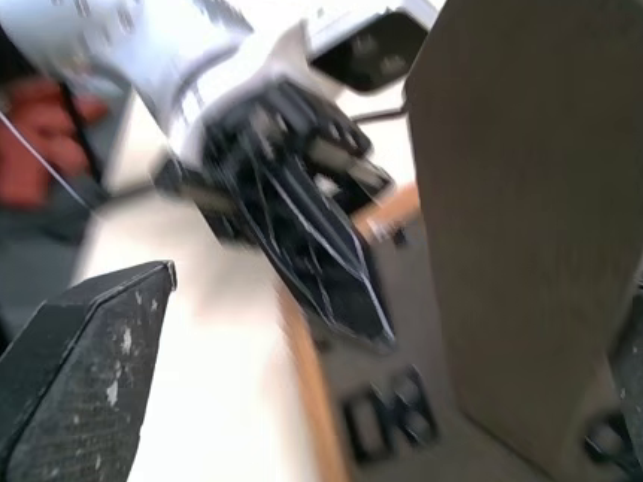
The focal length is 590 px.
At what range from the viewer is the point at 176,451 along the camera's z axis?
22.4cm

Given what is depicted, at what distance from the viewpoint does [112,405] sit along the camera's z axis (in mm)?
77

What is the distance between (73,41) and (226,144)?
101 millimetres

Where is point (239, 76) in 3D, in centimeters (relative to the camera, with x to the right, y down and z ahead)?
(-3.0, -6.1, 21.8)

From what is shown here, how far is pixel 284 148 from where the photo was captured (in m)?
0.203

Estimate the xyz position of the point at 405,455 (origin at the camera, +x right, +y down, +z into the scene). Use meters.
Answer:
(0.023, 0.059, 0.163)

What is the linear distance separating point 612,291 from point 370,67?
0.525 feet

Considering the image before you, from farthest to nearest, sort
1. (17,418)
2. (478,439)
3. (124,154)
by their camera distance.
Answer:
1. (124,154)
2. (478,439)
3. (17,418)

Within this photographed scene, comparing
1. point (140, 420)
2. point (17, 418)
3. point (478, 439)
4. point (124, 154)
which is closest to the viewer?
point (17, 418)

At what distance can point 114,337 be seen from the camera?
0.077 meters

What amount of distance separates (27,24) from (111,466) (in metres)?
0.237

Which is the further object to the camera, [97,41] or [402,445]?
[97,41]

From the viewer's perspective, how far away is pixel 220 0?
0.260 metres

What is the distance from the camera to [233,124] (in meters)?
0.212

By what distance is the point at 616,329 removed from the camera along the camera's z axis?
3.59 inches

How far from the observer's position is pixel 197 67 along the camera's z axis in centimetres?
23.8

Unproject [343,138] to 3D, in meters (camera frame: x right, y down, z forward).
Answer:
(0.009, -0.039, 0.223)

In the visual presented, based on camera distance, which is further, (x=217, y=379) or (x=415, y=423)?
(x=217, y=379)

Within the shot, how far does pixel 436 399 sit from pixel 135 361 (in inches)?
3.96

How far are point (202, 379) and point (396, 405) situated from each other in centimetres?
10.2

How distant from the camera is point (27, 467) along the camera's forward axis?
5.8 cm

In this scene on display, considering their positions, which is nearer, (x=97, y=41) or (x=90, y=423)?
(x=90, y=423)

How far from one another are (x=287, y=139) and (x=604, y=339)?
13.5 cm
